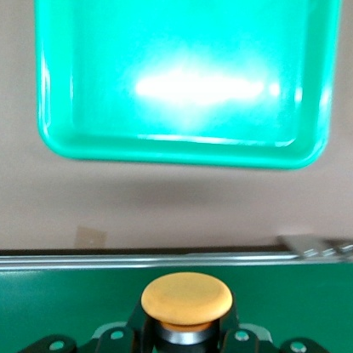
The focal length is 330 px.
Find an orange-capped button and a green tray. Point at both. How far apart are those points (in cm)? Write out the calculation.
Orange-capped button: at (185, 299), depth ≈ 13.2 cm
Green tray: at (184, 37), depth ≈ 29.6 cm
Offset across the image ≈ 18.3 cm
Depth offset = 29.6 - 13.2 = 16.4 cm
Straight-line distance = √(offset across the image² + depth offset²) = √(18.3² + 16.4²) = 24.6 cm
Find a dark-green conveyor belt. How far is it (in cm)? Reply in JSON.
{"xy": [22, 302], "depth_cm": 25.7}
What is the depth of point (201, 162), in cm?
29.4
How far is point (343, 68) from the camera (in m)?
0.305
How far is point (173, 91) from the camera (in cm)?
30.4
